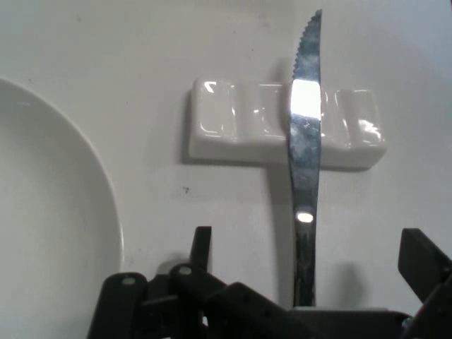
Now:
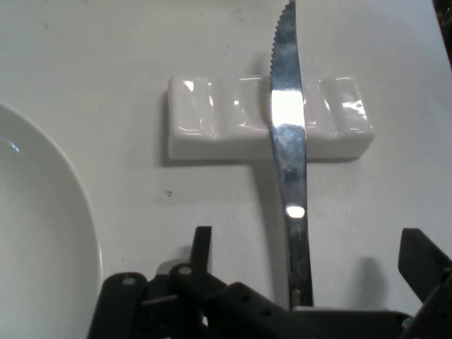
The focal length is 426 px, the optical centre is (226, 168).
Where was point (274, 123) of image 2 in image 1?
[291, 131]
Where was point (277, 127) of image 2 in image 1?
[294, 135]
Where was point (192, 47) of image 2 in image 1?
[217, 50]
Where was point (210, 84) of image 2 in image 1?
[232, 87]
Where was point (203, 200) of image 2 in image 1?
[218, 199]
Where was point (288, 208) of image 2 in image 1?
[298, 213]
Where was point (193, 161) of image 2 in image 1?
[211, 161]
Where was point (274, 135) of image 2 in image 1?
[291, 142]
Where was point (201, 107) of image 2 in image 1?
[222, 110]
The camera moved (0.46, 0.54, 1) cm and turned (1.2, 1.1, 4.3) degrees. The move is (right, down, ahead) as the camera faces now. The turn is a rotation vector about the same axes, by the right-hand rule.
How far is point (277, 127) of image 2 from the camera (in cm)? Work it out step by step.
Same point in image 1: (294, 135)
Lens distortion: small
Without the rotation = (294, 135) rotated by (-1.2, -1.1, -4.3) degrees = (283, 139)
Disparity in y = 139 - 127 = 12 px
Pixels from centre = 139 - 168 = -29 px
Depth = (focal length * move down - pixels from centre * move ahead) / disparity = (426 * 0.54 - (-29) * 1) / 12 = (230.04 - (-29)) / 12 = 259.04 / 12 = 21.6 cm
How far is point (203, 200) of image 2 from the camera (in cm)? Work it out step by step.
Same point in image 1: (218, 199)
Lens distortion: small
Without the rotation = (218, 199) rotated by (-1.2, -1.1, -4.3) degrees = (212, 209)
Disparity in x = 212 - 203 = 9 px, too small to triangulate
Depth by eye ≈ 22.4 cm
